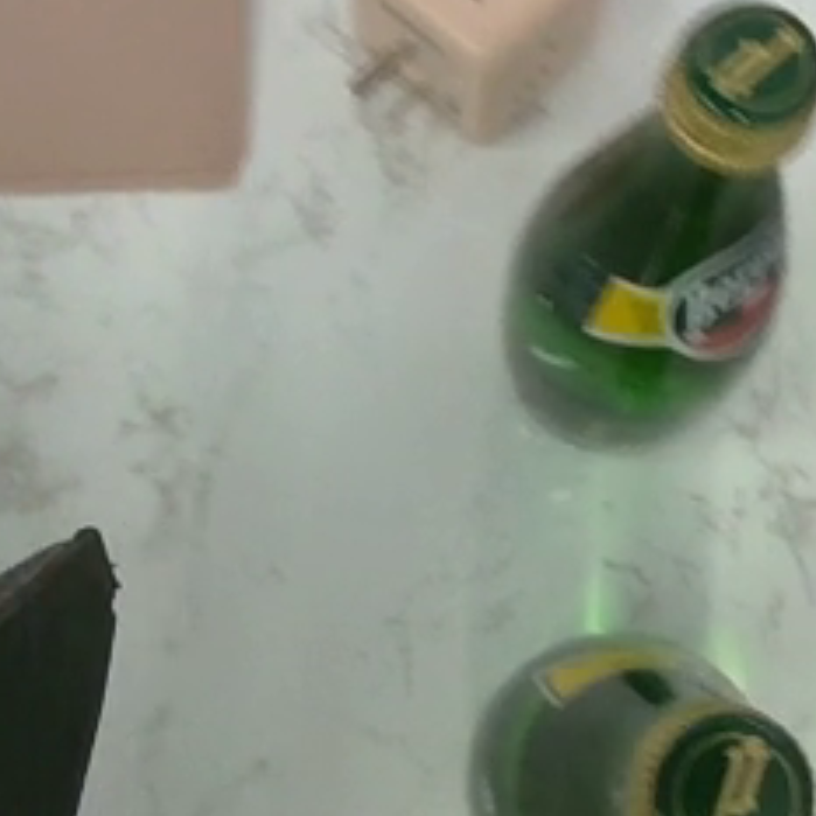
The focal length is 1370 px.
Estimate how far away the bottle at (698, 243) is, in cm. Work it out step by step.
Actual span ≈ 5.2 cm
Endpoints: (594, 155), (773, 308)
Span in pixels = √((773 − 594)² + (308 − 155)²) = 235 px
Distance from the camera = focal length × actual span ÷ span in pixels = 1370 × 5.2 ÷ 235 = 30.3 cm
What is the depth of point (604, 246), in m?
0.292
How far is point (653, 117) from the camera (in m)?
0.275
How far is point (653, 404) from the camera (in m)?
0.342
